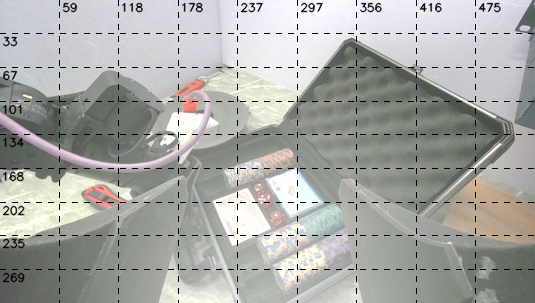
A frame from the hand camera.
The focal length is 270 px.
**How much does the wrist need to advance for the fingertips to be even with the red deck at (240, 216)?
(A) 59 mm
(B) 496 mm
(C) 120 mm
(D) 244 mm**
C

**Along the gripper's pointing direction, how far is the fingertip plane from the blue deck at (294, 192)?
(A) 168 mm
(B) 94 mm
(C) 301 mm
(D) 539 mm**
A

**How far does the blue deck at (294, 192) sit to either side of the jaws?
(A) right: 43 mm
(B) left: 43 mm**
A

